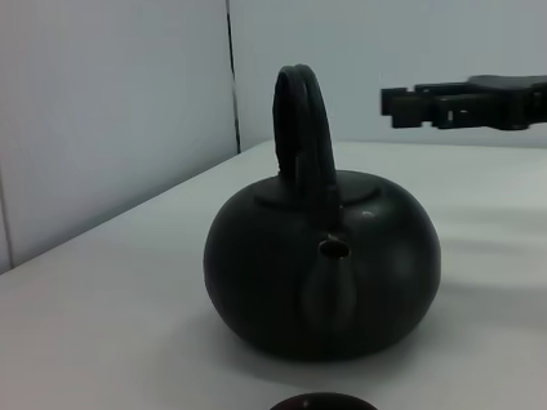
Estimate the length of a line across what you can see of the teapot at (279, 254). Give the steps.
True size ≈ 11.6 cm
Edge pixels: (215, 307), (377, 175)
Size in the image = √((377 − 215)² + (307 − 175)²) = 209 px
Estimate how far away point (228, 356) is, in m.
0.442
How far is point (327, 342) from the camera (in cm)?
39.6
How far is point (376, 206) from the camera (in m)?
0.409
